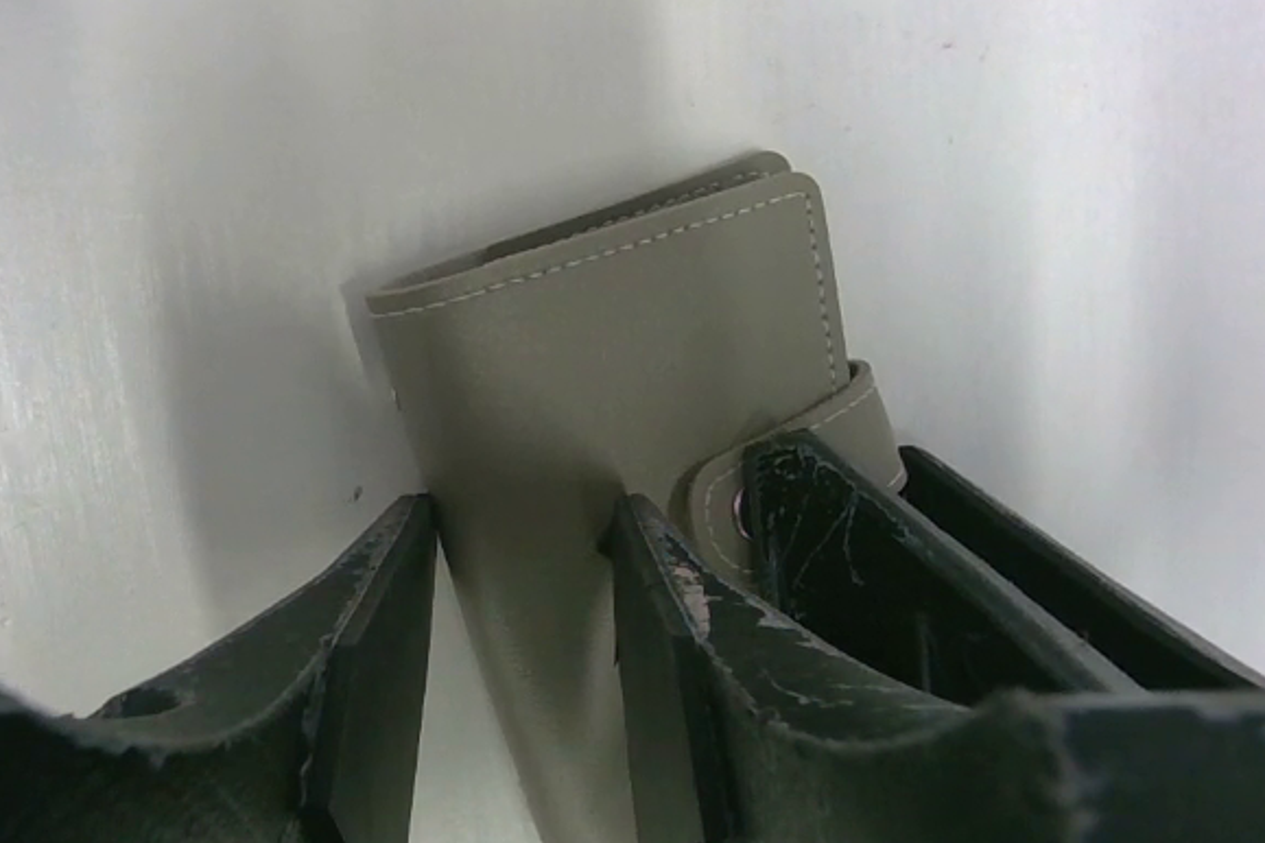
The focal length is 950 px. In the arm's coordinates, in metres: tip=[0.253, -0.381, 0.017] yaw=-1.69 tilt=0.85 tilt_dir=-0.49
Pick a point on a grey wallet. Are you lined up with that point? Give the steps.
Grey wallet: pixel (606, 350)
Where the gripper would land if it went straight down: (522, 516)
Gap right in the image ≈ 0.013 m
Gap up in the image ≈ 0.026 m
Image right, in the arm's axes = (cos(yaw), sin(yaw)) = (cos(-1.69), sin(-1.69)) = (-0.119, -0.993)
Image up, in the arm's axes = (-sin(yaw), cos(yaw)) = (0.993, -0.119)
Move = gap right × image right + gap up × image up = 0.013 × (-0.119, -0.993) + 0.026 × (0.993, -0.119) = (0.024, -0.016) m
Target = tip + move = (0.253, -0.381) + (0.024, -0.016) = (0.277, -0.397) m
Length of the move = √(0.024² + (-0.016)²) = 0.029 m
Lined up (within 0.02 m)? 0.029 ≥ 0.02, so no
